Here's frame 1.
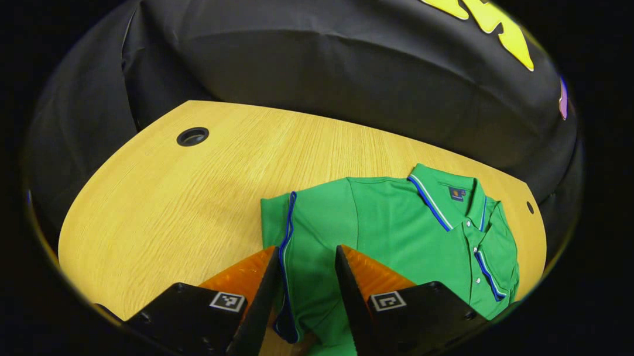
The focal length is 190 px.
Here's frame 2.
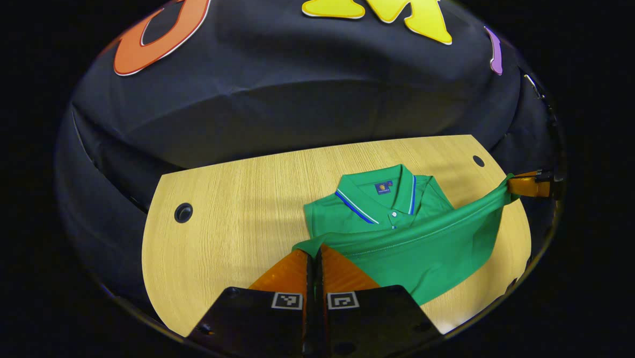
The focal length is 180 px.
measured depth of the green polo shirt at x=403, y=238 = 26.0 centimetres
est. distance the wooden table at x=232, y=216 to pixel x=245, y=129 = 20.3 centimetres
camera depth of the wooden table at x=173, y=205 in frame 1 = 15.6 centimetres
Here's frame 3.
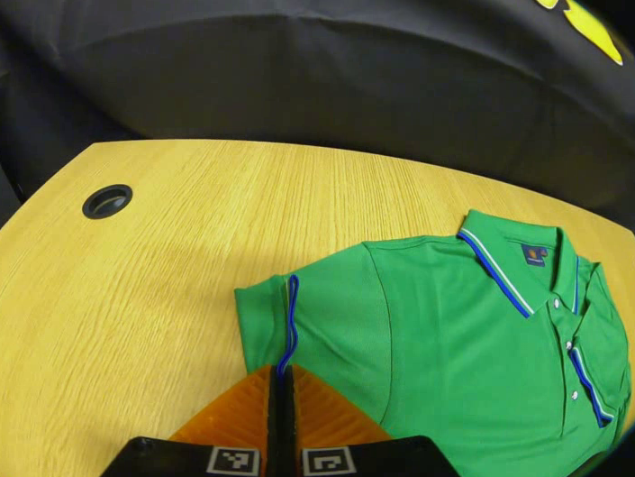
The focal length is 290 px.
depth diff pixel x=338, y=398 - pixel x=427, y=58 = -13.2 centimetres
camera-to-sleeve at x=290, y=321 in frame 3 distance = 16.0 centimetres
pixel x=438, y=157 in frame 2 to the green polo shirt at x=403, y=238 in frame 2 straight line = 34.6 centimetres
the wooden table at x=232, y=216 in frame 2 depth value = 31.4 centimetres
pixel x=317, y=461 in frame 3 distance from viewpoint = 5.7 centimetres
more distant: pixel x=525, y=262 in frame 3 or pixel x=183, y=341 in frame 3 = pixel x=525, y=262 in frame 3
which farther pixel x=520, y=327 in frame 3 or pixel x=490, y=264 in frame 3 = pixel x=490, y=264 in frame 3
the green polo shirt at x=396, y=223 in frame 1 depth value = 18.5 centimetres
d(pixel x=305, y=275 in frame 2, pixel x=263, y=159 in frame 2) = 36.9 centimetres
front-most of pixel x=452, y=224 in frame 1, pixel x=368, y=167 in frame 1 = pixel x=452, y=224 in frame 1
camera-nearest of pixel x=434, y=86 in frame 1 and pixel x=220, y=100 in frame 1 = pixel x=434, y=86 in frame 1
